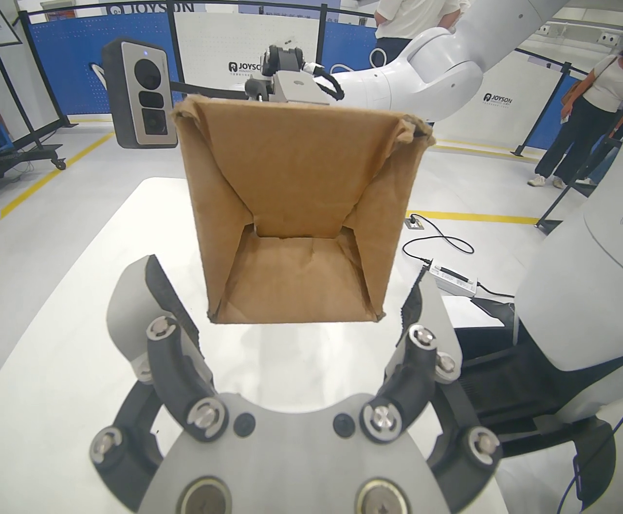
[INFO] distance the tabletop @ (73,302) to the carton @ (297,214): 16.6 inches
[INFO] farther object (the carton @ (297,214) | the tabletop @ (73,302)): The tabletop
[INFO] which farther point (322,34) vs point (168,419): Point (322,34)
[INFO] camera range to point (534,109): 104.0 inches
[INFO] depth reading for point (264,240): 4.1 inches
[INFO] camera-to-point (240,393) distance: 10.9 inches
[INFO] point (83,322) depth value: 12.3 inches
